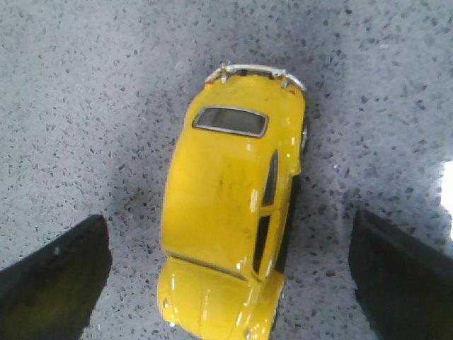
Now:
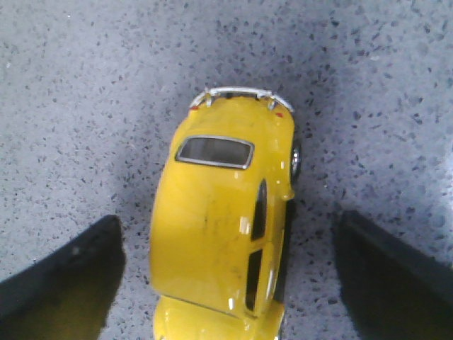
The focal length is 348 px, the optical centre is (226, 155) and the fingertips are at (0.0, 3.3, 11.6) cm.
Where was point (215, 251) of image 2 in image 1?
[228, 212]
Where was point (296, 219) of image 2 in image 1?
[300, 195]
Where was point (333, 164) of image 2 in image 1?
[339, 144]
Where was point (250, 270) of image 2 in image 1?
[259, 233]
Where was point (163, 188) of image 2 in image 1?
[179, 153]
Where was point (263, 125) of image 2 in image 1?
[277, 100]
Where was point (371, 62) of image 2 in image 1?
[381, 50]
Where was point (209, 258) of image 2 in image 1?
[221, 218]
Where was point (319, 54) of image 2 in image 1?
[332, 39]
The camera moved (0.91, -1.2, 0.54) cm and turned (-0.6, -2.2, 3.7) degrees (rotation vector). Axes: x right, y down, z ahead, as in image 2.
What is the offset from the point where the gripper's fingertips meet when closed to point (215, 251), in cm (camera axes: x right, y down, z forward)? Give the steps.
Same point in image 1: (228, 212)
Lens distortion: small
Corrected for the turn = (228, 212) rotated by (0.6, 2.2, -3.7) degrees = (245, 208)
Disparity in y = 208 - 251 = -43 px
Pixels from centre = 208 - 155 = 53 px
Depth = (focal length · move down - pixels from centre · move ahead) / disparity = (348 · (-1.2) - 53 · 0.54) / (-43) = (-417.6 - 28.62) / (-43) = -446.22 / (-43) = 10.4 cm
Right of the camera = (x - centre x) · depth / focal length = (215 - 226) · 10.4 / 348 = -0.3 cm
Down from the camera = (y - centre y) · depth / focal length = (251 - 155) · 10.4 / 348 = 2.9 cm
Offset = (right, down, depth) - fingertips = (-0.3, 2.9, 10.4) - (0.0, 3.3, 11.6) = (-0.3, -0.4, -1.2) cm
Is that point where the fingertips would close? yes
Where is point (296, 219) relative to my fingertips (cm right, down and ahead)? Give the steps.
Same point in image 1: (300, 195)
Lens distortion: small
Corrected for the turn = (300, 195) rotated by (0.6, 2.2, -3.7) degrees = (316, 186)
Disparity in y = 186 - 219 = -33 px
Pixels from centre = 186 - 155 = 31 px
Depth = (focal length · move down - pixels from centre · move ahead) / disparity = (348 · (-1.2) - 31 · 0.54) / (-33) = (-417.6 - 16.74) / (-33) = -434.34 / (-33) = 13.2 cm
Right of the camera = (x - centre x) · depth / focal length = (296 - 226) · 13.2 / 348 = 2.7 cm
Down from the camera = (y - centre y) · depth / focal length = (219 - 155) · 13.2 / 348 = 2.4 cm
Offset = (right, down, depth) - fingertips = (2.7, 2.4, 13.2) - (0.0, 3.3, 11.6) = (2.7, -0.9, 1.6) cm
Is that point where the fingertips would close? no
